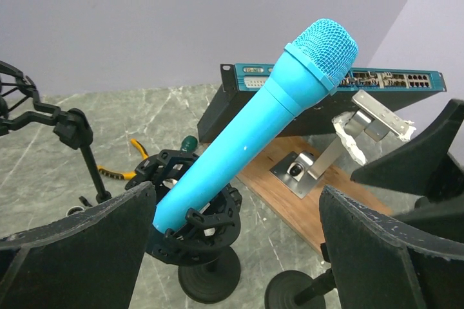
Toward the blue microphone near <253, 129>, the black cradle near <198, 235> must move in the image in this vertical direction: up.
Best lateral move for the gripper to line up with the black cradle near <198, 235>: left.
